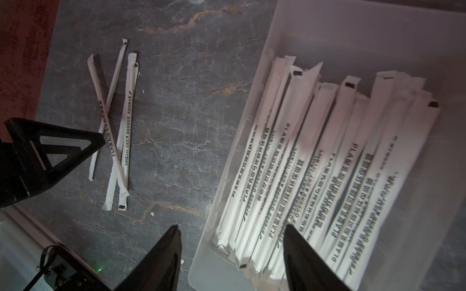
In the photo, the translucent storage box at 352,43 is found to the right of the gripper.
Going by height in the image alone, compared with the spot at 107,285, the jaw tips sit higher.
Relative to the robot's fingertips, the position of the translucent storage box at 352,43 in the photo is higher.
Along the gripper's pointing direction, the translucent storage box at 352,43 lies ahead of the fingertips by 14.6cm.
